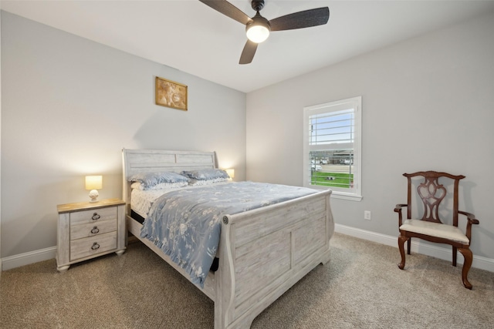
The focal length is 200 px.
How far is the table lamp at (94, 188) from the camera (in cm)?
250.8
